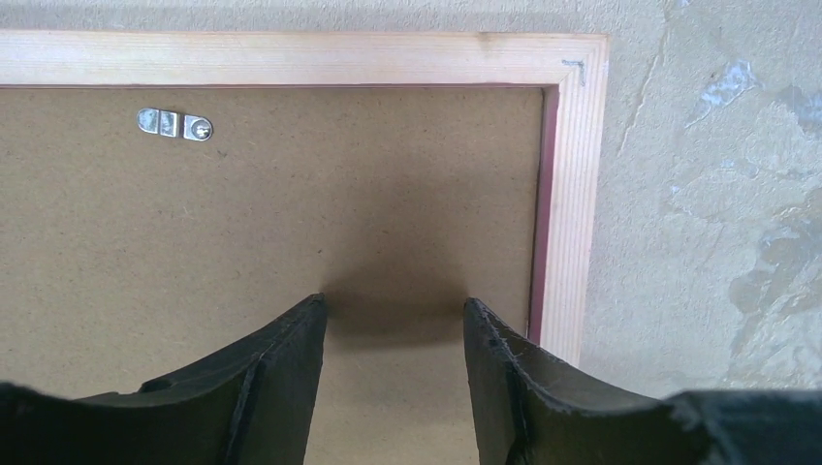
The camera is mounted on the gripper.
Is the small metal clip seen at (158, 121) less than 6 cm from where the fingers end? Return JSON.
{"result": false}
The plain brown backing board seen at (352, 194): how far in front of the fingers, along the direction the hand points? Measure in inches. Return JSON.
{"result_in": 1.1}
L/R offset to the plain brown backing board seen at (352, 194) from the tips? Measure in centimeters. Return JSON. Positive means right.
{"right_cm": -1.5}
